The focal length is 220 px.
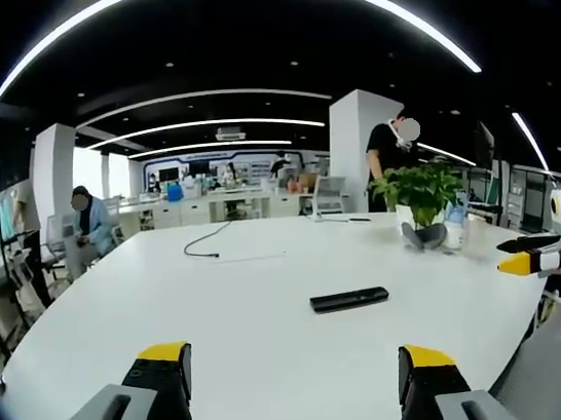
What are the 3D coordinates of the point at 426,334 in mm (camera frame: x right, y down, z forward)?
(225, 184, 236)

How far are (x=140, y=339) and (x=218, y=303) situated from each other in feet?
0.556

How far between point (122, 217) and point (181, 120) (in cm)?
266.4

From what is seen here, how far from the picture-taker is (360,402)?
0.150 metres

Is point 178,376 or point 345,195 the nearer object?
point 178,376

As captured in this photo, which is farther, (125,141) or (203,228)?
(125,141)

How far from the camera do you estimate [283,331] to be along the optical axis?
292 mm

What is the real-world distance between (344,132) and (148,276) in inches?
135.82

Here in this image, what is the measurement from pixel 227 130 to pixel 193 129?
36.35 inches

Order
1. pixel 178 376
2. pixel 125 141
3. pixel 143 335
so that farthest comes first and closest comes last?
pixel 125 141 > pixel 143 335 > pixel 178 376

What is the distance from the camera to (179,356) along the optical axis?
7.8 centimetres

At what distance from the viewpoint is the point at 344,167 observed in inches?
130.89

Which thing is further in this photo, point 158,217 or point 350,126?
point 350,126

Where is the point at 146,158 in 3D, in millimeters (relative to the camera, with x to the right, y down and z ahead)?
(-3791, -1575, 5200)

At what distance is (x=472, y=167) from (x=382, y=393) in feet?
24.544

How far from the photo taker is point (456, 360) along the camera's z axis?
164mm

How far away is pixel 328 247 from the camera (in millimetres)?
675

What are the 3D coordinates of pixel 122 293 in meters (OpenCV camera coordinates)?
(-0.383, 0.178, 0.389)

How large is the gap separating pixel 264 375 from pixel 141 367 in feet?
0.645

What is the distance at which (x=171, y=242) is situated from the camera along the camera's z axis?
2.601ft

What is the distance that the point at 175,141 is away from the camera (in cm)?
525.0

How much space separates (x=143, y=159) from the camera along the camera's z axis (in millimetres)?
5167

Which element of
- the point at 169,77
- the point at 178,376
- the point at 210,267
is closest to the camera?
the point at 178,376
